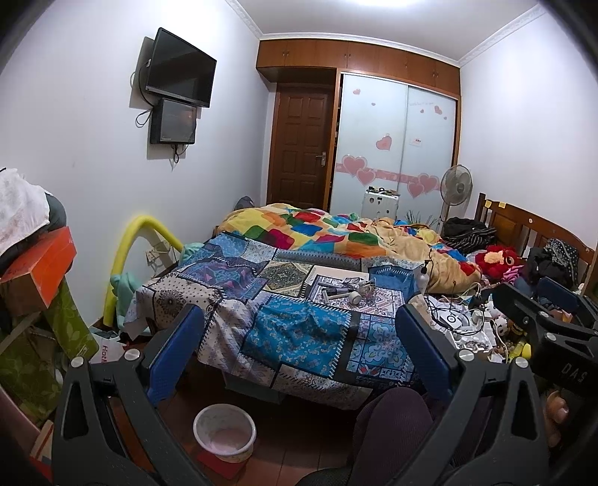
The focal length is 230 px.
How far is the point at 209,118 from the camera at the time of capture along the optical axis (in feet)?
5.49

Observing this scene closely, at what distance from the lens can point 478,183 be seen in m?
1.74

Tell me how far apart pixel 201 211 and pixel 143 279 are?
85.3 centimetres

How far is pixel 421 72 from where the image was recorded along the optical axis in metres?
1.91

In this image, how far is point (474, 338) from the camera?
564mm

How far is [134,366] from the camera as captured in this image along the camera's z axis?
0.06 meters

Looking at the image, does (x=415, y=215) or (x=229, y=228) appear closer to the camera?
(x=229, y=228)

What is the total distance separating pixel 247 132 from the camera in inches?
98.55

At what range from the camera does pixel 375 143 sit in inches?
92.63

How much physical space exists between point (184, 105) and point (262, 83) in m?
1.85

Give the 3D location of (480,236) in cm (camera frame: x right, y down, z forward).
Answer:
(133.6, -3.5, 131.2)

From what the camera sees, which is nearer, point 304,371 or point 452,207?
point 304,371

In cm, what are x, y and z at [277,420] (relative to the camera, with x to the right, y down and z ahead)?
(-8.5, 68.6, 68.0)

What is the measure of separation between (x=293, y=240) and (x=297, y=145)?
2380 mm

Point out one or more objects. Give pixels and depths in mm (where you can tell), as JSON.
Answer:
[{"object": "pale empty waste bin", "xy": [224, 433]}, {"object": "patchwork bedsheet", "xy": [299, 329], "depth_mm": 593}]

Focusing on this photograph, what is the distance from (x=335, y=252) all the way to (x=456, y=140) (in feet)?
7.97

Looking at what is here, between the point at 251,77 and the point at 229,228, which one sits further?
the point at 251,77

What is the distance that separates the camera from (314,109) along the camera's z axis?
2.87 metres
